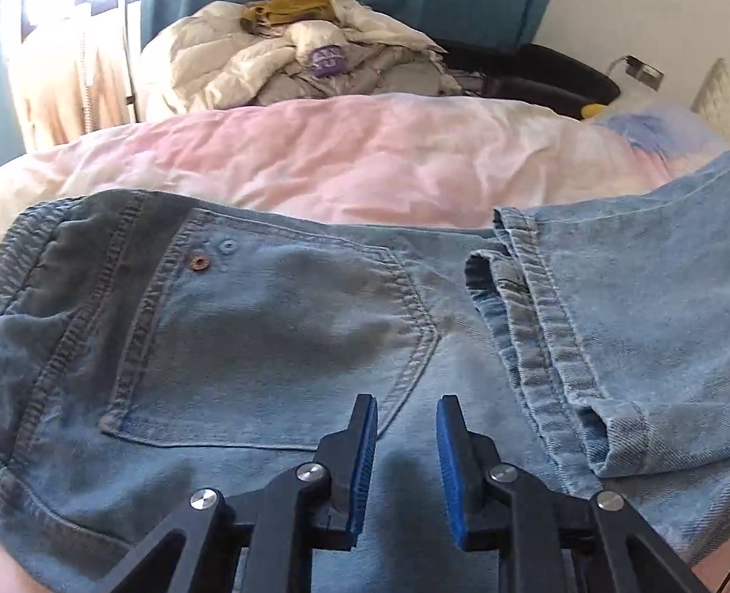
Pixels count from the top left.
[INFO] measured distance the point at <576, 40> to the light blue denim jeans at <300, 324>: 179 centimeters.
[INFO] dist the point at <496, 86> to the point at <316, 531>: 105 centimeters.
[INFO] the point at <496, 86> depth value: 81 centimeters.
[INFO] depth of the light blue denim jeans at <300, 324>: 16 centimeters.
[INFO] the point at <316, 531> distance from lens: 6 centimeters.
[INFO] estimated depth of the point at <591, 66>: 107 centimeters.
